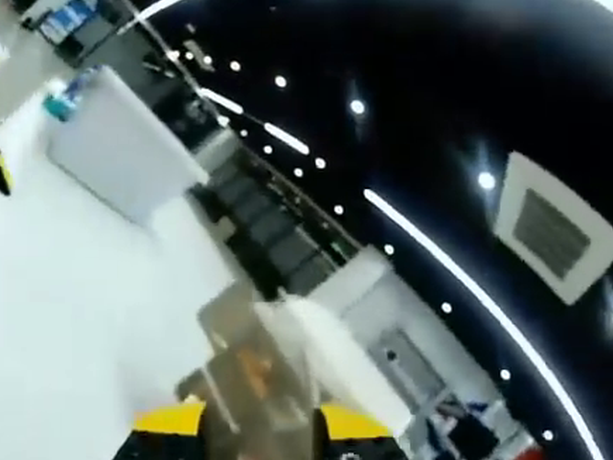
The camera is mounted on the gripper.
### Which is farther out, the spot at 453,387 or the spot at 228,230?
the spot at 228,230

### Tell me the distance from the viewpoint to the spot at 199,54.
5.2 m

### distance from camera to the spot at 185,157?
0.7 m

### The spot at 477,281 — depth?
3.3 m

### Report the depth value at the spot at 251,178.
6.4 m

### For this image, determine the depth of the spot at 327,264.
5.6 m

### Please estimate how far the spot at 453,387 lies from the spot at 327,264.
3.2 m

